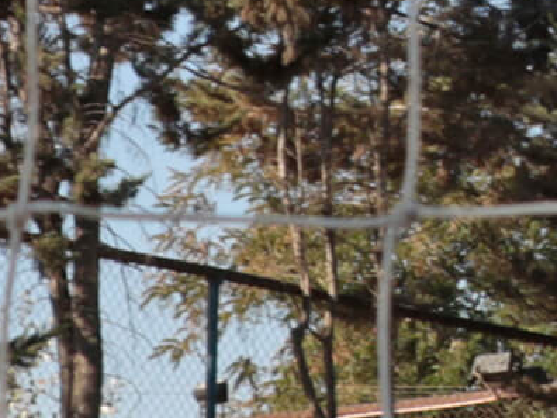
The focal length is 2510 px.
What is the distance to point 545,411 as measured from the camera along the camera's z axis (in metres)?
14.8

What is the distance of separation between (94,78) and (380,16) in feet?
4.88

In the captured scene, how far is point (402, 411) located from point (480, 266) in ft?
5.38

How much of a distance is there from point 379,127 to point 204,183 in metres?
1.63

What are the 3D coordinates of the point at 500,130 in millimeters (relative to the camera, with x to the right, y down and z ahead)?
(1051, -377, 12049)

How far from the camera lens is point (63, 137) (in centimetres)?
977

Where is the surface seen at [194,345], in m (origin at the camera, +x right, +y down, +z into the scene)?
(-0.35, 0.56, 10.40)

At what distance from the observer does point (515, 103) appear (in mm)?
12080

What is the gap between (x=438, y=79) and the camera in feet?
39.4

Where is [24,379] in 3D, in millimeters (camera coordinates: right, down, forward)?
(-1238, 830, 12219)

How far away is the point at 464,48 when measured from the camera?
11.9 meters

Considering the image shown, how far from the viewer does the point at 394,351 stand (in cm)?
1986

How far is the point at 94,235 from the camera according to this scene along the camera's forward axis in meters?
9.93

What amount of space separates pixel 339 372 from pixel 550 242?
166 inches

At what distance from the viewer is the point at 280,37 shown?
10.5 m

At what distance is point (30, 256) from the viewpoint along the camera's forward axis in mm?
9708
